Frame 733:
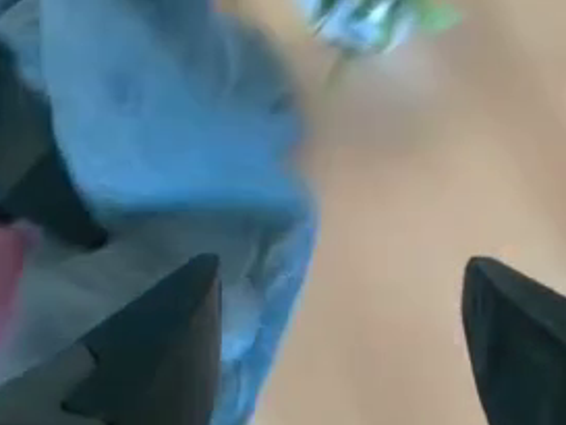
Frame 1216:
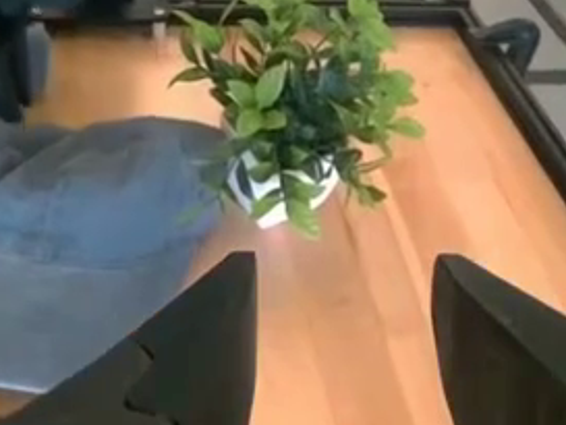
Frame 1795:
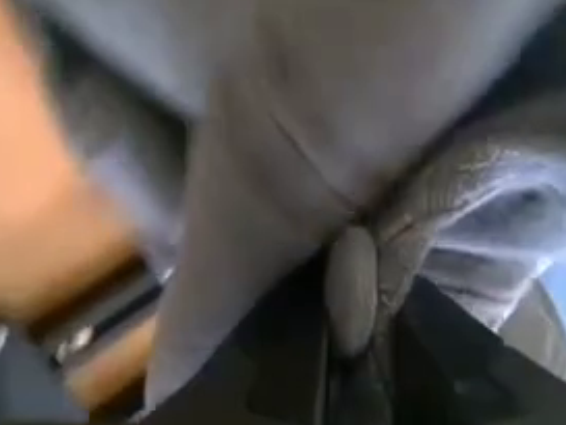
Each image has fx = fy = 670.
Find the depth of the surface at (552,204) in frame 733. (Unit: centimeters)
Approx. 38.8cm.
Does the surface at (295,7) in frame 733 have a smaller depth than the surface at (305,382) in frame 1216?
No.
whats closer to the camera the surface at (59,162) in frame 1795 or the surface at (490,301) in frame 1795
The surface at (490,301) in frame 1795.
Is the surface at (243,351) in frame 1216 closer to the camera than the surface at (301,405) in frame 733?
Yes.
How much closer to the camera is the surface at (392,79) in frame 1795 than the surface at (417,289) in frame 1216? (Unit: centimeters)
37.9cm.
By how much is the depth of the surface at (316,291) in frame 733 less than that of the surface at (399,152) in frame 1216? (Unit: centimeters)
14.2cm.
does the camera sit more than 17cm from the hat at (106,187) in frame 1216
Yes.
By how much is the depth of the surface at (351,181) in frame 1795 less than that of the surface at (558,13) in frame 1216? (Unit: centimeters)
260.8cm.
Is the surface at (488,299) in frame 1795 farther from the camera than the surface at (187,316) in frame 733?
Yes.
